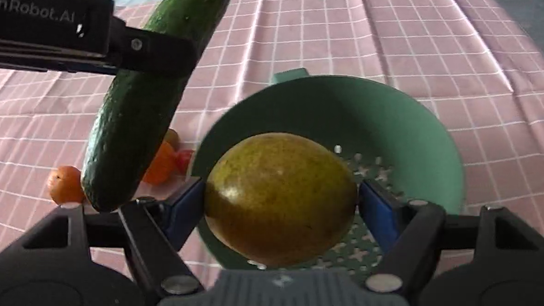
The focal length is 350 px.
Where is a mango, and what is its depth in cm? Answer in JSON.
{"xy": [281, 202], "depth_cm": 10.7}
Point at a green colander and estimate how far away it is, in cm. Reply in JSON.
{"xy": [381, 109], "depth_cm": 29.5}
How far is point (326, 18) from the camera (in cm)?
53.9
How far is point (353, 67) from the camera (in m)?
0.440
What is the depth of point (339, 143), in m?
0.332
